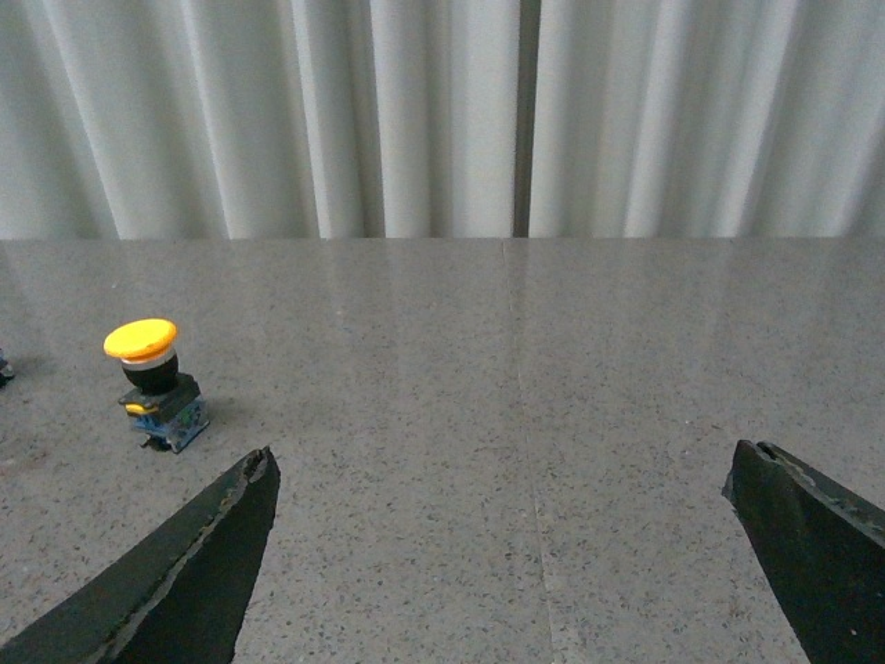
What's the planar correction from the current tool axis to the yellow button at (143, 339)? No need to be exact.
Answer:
It's 18 cm to the left and 9 cm down.
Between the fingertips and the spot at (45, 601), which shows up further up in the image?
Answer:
In the image, the fingertips appear further up.
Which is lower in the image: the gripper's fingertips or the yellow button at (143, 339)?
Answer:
The gripper's fingertips are lower in the image.
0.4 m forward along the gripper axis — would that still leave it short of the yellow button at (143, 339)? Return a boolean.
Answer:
false
